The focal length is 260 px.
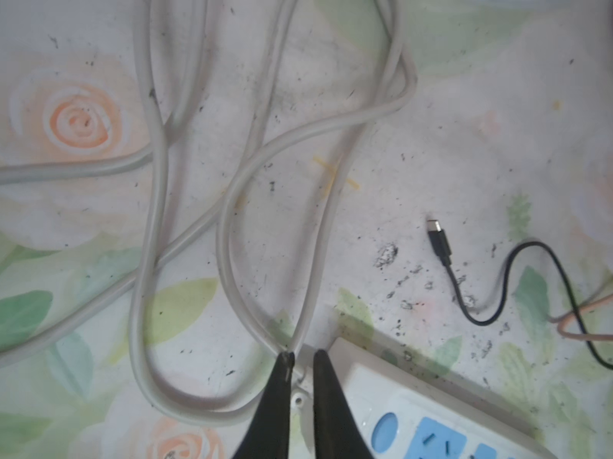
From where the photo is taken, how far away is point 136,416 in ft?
0.47

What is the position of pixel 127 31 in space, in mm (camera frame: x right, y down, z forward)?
(-93, -97, 130)

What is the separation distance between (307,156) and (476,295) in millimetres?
149

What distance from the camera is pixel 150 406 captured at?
143mm

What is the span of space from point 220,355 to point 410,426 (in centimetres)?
11.2

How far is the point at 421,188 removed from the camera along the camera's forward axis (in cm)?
17.1

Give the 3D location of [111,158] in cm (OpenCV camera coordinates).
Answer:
(-10.1, -3.5, 13.2)

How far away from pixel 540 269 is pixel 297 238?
18.5cm

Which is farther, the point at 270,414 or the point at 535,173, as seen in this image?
the point at 535,173

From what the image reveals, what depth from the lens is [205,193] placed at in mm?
142

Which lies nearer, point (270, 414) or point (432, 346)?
point (270, 414)

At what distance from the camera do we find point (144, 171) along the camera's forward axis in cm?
13.6

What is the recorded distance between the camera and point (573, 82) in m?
0.19

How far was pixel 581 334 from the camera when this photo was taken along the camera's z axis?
0.20 meters

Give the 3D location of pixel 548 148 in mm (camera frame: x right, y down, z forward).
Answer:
(179, -56, 191)

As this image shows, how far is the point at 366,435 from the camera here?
0.14 metres

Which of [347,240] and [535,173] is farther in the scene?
[535,173]

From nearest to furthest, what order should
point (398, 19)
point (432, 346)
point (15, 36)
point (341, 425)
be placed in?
point (341, 425) → point (15, 36) → point (398, 19) → point (432, 346)

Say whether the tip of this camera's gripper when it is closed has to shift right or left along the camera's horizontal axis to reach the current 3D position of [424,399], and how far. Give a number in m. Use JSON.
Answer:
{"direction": "right", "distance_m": 0.067}

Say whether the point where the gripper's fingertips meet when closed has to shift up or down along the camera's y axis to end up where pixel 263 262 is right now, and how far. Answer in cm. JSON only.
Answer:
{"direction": "up", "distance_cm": 3.0}

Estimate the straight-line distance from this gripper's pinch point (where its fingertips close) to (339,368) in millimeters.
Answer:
58

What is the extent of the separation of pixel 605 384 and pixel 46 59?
42.5 cm

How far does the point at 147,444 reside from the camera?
0.472ft

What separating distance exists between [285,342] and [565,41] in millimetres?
285

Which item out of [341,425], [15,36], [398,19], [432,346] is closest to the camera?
[341,425]

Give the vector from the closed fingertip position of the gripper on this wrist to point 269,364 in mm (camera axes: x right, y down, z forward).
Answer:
(-20, 27, 60)

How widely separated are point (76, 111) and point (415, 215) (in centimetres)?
19.9
